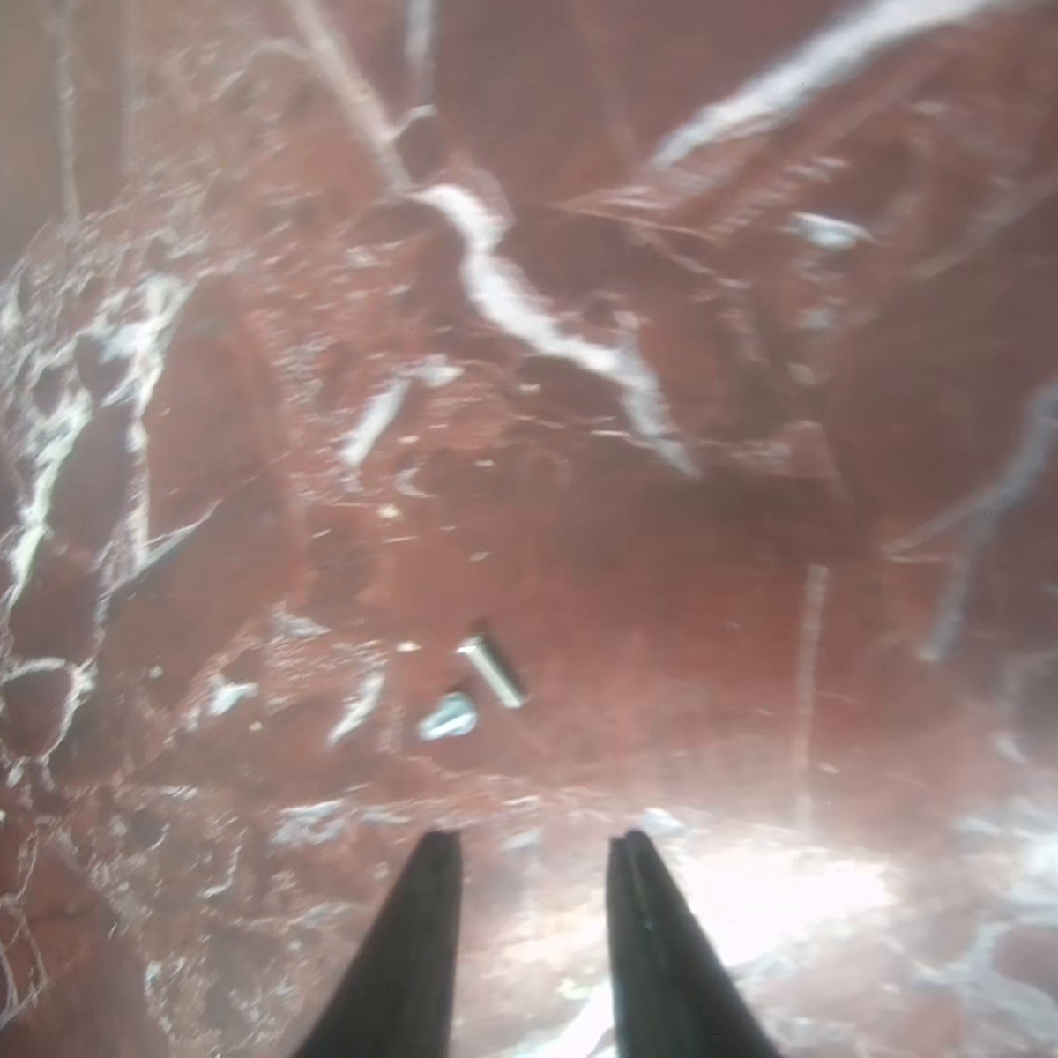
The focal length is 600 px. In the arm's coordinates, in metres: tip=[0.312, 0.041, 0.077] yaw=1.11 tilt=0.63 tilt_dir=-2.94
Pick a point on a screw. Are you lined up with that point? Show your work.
Screw: at (476, 648)
Going straight down, the gripper lands at: (641, 732)
Offset right in the image ≈ -0.048 m
Offset up in the image ≈ 0.018 m
Image right, in the arm's axes = (cos(yaw), sin(yaw)) = (cos(1.11), sin(1.11)) = (0.445, 0.896)
Image up, in the arm's axes = (-sin(yaw), cos(yaw)) = (-0.896, 0.445)
Move = offset right × image right + offset up × image up = -0.048 × (0.445, 0.896) + 0.018 × (-0.896, 0.445) = (-0.037, -0.035) m
Goal = tip + move = (0.312, 0.041) + (-0.037, -0.035) = (0.275, 0.006) m
Length of the move = √((-0.037)² + (-0.035)²) = 0.051 m
Lined up (within 0.02 m)? 0.051 ≥ 0.02, so no
